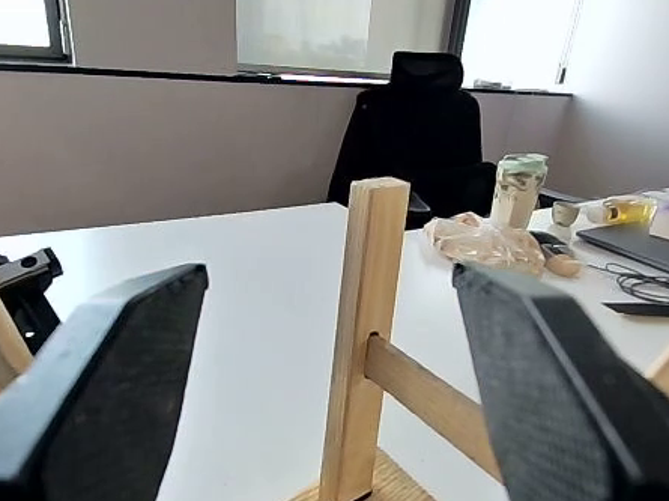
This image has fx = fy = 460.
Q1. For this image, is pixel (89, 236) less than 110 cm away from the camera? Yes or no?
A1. yes

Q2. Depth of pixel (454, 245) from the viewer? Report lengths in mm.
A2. Approximately 639 mm.

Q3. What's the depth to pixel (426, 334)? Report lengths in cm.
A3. The camera is 45.6 cm from pixel (426, 334).

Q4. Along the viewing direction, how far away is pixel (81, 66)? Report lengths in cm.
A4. I'd estimate 113.8 cm.

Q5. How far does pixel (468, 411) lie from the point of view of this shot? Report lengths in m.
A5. 0.196 m or so.

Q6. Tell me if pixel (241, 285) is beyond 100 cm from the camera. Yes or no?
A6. no

